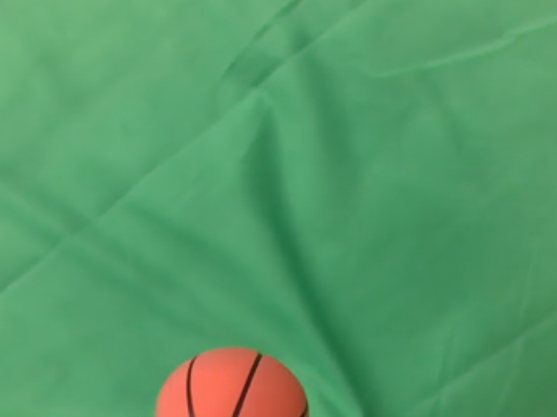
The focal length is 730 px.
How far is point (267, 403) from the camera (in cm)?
15.8
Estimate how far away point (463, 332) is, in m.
0.362
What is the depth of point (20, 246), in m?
0.387
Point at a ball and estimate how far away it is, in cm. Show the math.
Location: (230, 400)
Opposite edges: (155, 410), (307, 404)
Apparent span = √((307 - 155)² + (410 - 404)²) = 152 px
True span ≈ 3.4 cm
Depth = focal length × true span / apparent span = 730 × 3.4 / 152 = 16.3 cm
